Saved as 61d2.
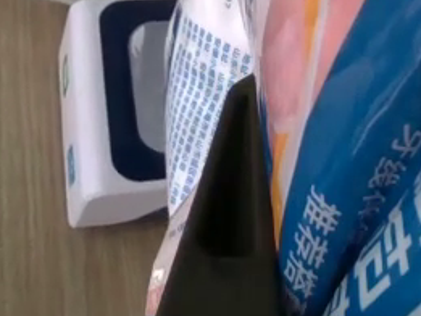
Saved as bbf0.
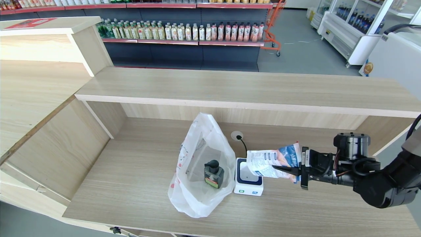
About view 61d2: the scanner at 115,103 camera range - 22.2 centimeters
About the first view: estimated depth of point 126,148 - 21.9 centimeters
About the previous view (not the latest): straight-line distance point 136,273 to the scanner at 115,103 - 8.0 centimeters
